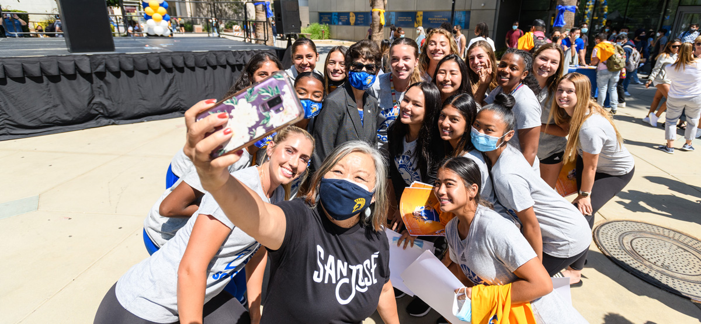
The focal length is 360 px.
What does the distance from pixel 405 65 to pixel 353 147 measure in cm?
166

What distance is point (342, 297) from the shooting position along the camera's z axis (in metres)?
1.60

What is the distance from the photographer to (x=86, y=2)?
760cm

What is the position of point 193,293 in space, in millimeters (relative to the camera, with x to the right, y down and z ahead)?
(-665, 555, 1516)

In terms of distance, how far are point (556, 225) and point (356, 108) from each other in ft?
5.37

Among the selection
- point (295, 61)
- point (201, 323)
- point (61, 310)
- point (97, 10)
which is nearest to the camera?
point (201, 323)

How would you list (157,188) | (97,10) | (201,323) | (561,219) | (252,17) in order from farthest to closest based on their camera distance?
(252,17), (97,10), (157,188), (561,219), (201,323)

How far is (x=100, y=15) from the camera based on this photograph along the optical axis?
791 cm

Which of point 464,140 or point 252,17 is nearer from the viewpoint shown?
point 464,140

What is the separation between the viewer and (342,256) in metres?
1.62

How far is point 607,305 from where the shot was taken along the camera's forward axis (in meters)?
2.84

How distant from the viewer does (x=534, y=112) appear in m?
2.86

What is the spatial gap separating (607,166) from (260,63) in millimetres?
3131

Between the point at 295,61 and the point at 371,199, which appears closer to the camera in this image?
the point at 371,199

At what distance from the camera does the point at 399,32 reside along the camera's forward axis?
1305 cm

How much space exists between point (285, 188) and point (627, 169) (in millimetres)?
2847

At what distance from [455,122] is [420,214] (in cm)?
65

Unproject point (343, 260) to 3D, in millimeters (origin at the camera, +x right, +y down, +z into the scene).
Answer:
(-30, 445, 1620)

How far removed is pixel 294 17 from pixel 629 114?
9.33 m

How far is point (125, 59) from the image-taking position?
7.34 m

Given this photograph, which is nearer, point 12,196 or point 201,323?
point 201,323

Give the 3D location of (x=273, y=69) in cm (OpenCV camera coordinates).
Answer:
(-71, -84, 327)

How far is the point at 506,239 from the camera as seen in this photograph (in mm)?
1774
